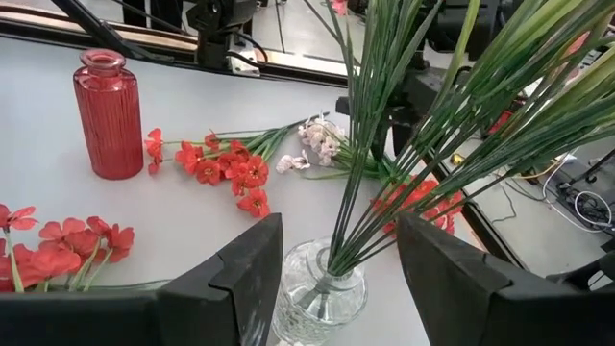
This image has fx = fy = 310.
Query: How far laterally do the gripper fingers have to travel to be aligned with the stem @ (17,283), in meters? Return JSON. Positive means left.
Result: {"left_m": 0.209}
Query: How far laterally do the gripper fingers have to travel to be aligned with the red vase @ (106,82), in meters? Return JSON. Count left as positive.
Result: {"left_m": 0.199}
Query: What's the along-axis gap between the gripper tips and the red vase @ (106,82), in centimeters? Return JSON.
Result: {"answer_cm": 19.9}
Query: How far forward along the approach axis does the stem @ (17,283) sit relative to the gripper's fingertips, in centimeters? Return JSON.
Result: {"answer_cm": 7.4}
